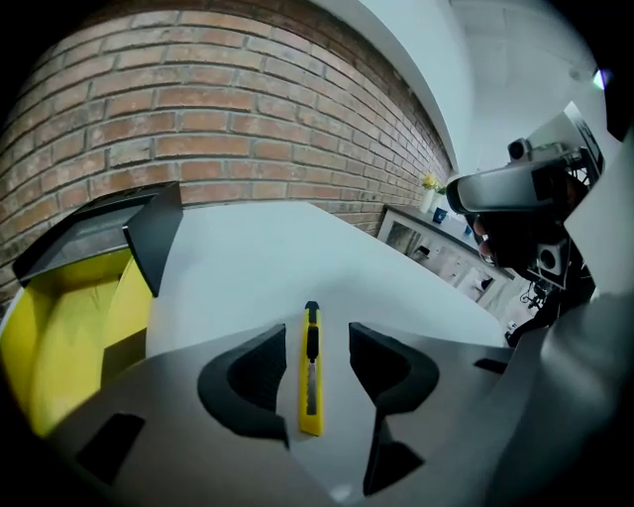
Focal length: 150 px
- please estimate depth for the point at (456, 270)
Report lengths in meters. Format: JSON
- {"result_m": 1.988}
- How far away from the viewer does the point at (277, 294) sit in meters? Format: JSON
- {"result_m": 0.149}
- How far off is the point at (386, 298) from whoever took this picture in meters? Format: JSON
- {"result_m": 0.169}
